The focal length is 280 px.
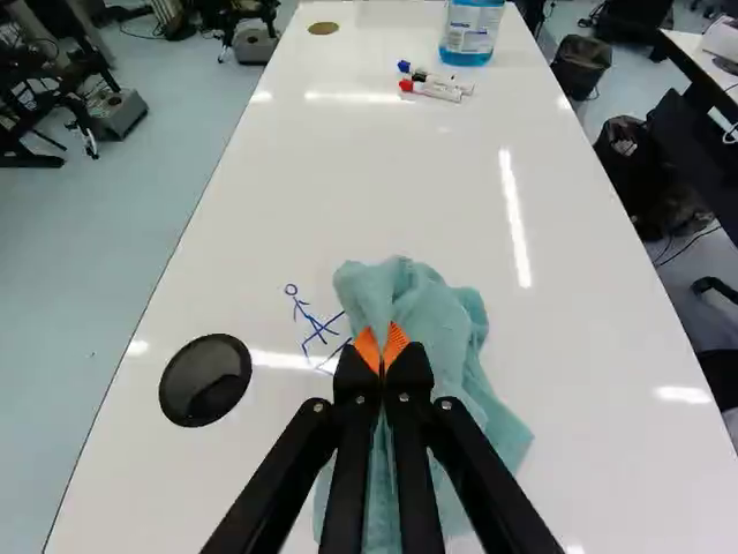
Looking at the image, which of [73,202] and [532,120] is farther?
[73,202]

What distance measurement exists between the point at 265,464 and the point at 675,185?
1705 millimetres

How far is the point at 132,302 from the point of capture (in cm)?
115.0

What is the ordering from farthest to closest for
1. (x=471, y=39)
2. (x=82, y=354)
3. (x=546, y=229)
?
(x=82, y=354)
(x=471, y=39)
(x=546, y=229)

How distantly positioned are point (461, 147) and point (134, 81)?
115.90 inches

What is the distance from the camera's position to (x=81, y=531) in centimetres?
21.1

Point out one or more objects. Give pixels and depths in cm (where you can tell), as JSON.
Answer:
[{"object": "spray bottle", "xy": [472, 34], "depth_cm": 51.7}, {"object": "markers", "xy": [444, 88], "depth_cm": 50.2}, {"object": "black cable cap", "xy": [204, 381]}]

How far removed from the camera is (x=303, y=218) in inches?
14.66

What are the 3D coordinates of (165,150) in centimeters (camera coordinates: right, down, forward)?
(-130.1, -83.7, 163.5)

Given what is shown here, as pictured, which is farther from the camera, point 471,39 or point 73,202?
point 73,202

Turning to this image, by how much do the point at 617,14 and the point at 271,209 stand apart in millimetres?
3593

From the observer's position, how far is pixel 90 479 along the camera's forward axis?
0.230 metres

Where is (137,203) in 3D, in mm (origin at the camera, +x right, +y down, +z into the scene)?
(-1282, -451, 1428)

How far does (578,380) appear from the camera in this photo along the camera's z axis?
0.886 ft

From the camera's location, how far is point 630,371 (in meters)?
0.274

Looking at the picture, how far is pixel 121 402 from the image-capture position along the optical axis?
26.2 cm

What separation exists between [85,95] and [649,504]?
2.881m

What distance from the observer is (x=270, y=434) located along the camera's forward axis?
0.250 metres
